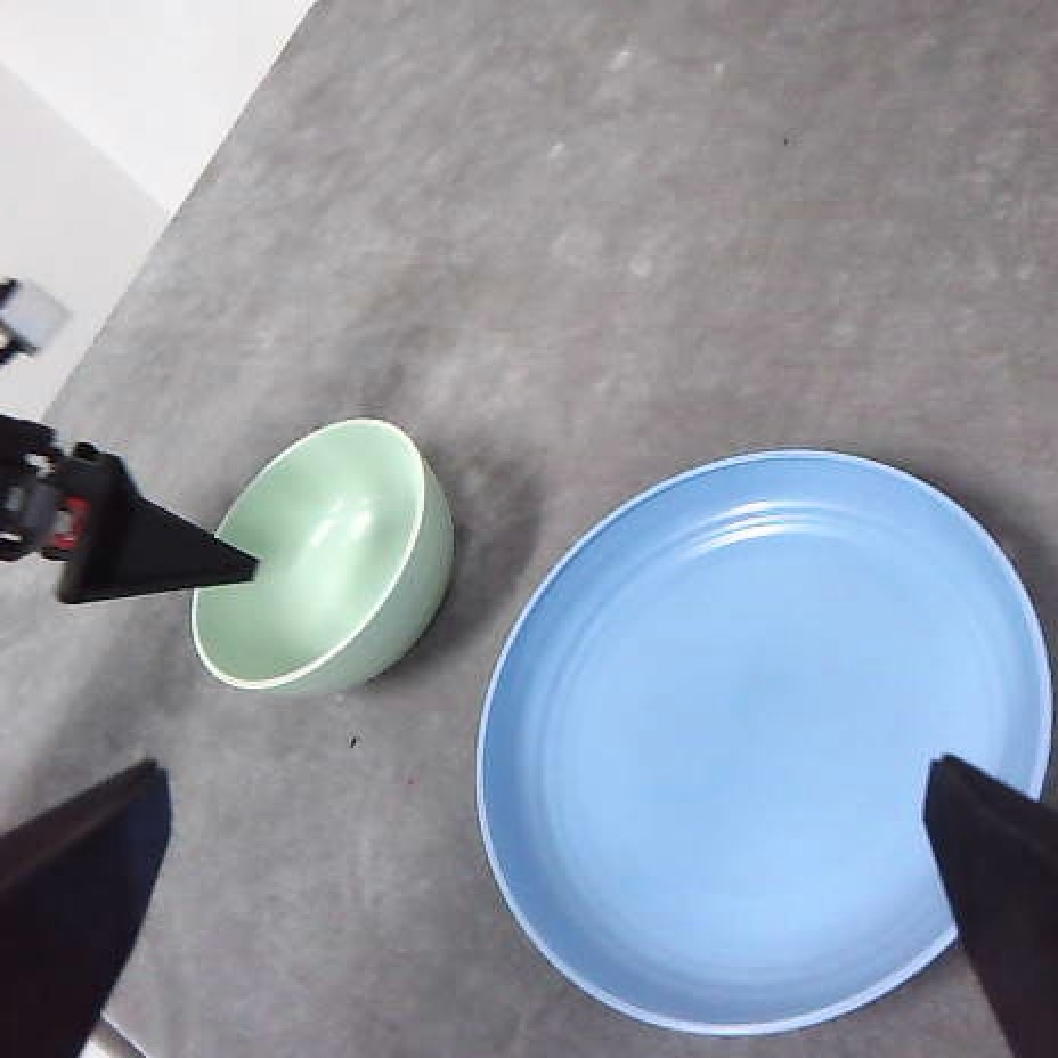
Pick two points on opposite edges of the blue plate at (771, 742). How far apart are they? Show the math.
True size ≈ 19.5 cm
Opposite edges: (602, 1002), (916, 478)
Size in pixels = √((916 - 602)² + (1002 - 478)²) = 611 px
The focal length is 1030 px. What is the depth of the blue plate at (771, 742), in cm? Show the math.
Depth = focal length · true size / size in pixels = 1030 · 19.5 / 611 = 32.9 cm
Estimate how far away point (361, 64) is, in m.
0.811
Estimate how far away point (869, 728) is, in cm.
33.4
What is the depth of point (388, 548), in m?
0.513
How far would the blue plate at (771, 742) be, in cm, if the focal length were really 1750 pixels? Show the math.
Depth = focal length · true size / size in pixels = 1750 · 19.5 / 611 = 55.9 cm
